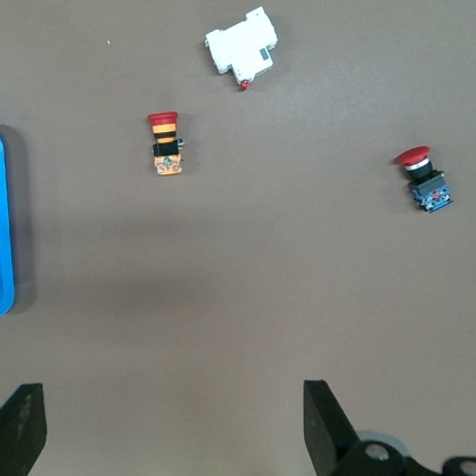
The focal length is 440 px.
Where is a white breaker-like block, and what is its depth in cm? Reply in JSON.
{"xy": [239, 48], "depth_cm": 51.8}
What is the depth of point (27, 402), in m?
0.134
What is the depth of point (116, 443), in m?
0.661
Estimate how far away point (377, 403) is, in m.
0.623
